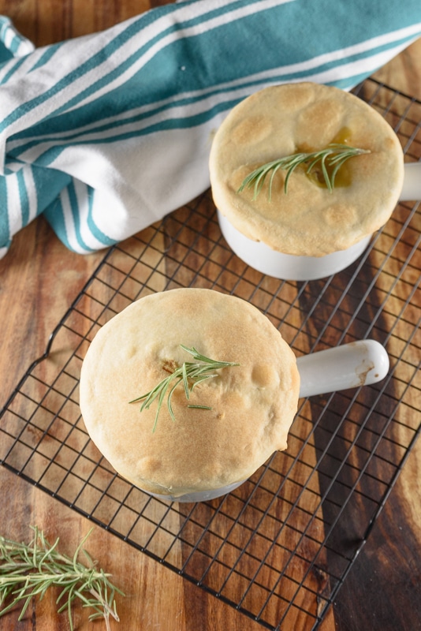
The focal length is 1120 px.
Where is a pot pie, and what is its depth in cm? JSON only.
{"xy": [226, 394], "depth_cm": 62.3}
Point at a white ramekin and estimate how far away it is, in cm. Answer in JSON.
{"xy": [319, 382], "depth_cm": 64.9}
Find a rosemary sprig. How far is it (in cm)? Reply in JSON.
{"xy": [296, 160], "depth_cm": 66.4}
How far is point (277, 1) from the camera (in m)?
0.730
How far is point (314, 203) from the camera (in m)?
0.669
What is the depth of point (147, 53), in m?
0.725
